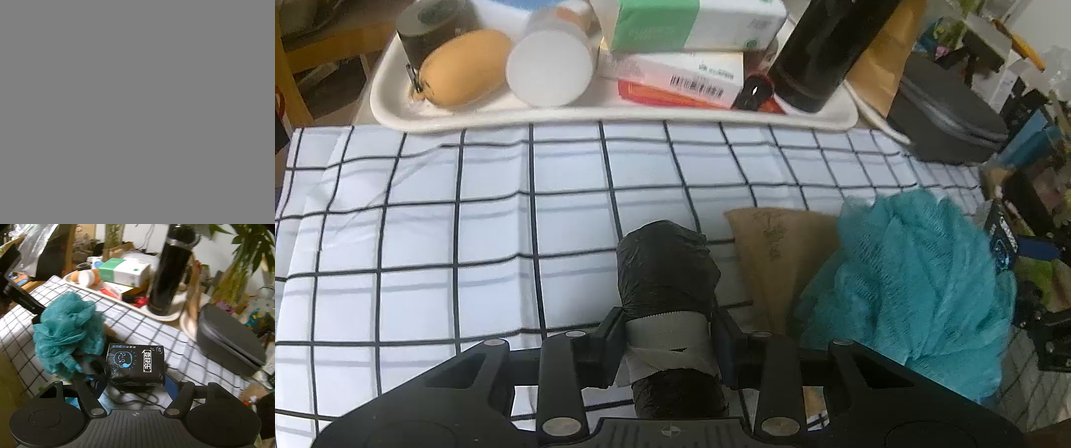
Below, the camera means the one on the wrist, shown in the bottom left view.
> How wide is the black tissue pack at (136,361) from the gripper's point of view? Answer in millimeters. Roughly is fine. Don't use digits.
sixty-two millimetres
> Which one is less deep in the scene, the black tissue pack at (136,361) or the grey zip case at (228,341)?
the black tissue pack
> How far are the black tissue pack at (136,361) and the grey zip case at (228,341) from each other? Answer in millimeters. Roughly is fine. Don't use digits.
two hundred millimetres
